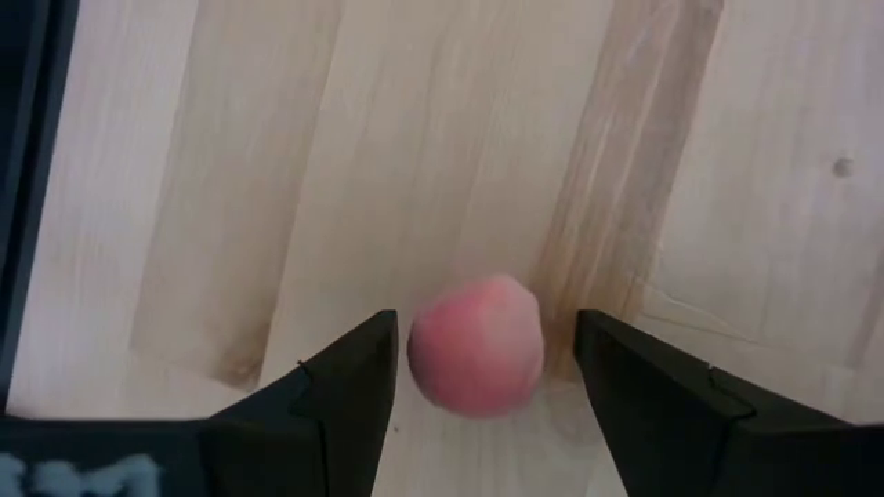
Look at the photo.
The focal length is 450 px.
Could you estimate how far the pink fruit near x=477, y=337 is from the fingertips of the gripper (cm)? 0.8 centimetres
